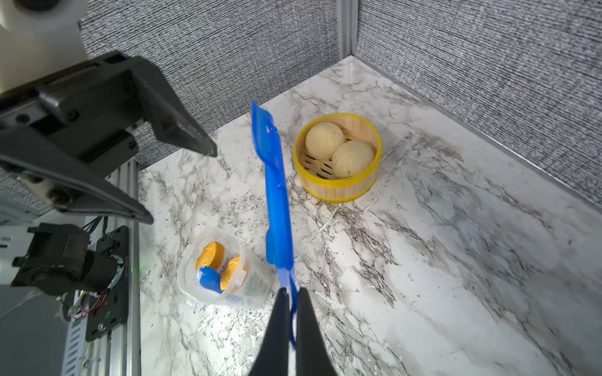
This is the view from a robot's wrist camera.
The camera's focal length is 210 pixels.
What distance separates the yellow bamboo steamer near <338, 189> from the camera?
About 36.4 cm.
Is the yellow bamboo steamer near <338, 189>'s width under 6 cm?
nope
